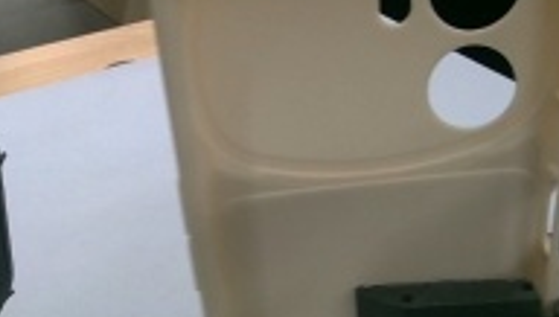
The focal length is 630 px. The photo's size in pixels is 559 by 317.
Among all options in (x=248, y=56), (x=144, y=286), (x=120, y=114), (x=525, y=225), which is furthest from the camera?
(x=120, y=114)

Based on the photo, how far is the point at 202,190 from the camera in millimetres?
135

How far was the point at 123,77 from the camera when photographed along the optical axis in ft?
1.575

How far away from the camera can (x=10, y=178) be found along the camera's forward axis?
37.2cm

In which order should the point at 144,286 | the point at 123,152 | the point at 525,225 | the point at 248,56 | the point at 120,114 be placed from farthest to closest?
the point at 120,114 > the point at 123,152 > the point at 144,286 > the point at 525,225 > the point at 248,56

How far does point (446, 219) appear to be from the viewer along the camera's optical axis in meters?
0.144

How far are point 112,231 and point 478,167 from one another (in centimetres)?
25.2

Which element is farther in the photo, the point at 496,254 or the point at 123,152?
the point at 123,152

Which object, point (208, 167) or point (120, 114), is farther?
point (120, 114)

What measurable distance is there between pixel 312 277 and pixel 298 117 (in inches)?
1.59

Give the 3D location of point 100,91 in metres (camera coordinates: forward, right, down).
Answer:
(0.459, -0.133, -0.050)

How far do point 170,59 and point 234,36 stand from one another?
0.013 metres

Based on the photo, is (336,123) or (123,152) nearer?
(336,123)

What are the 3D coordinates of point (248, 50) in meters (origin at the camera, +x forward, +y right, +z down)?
(0.123, -0.006, -0.021)

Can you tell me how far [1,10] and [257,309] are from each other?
6.597 ft

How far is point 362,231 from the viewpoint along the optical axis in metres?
0.145

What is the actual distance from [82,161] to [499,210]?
0.997ft

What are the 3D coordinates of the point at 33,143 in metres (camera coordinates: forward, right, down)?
(0.401, -0.160, -0.009)

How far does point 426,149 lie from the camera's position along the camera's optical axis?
0.137 meters

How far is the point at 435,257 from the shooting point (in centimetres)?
14.9

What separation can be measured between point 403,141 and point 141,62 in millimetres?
398

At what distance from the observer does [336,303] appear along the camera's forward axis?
0.153m

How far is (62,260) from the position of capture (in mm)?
326
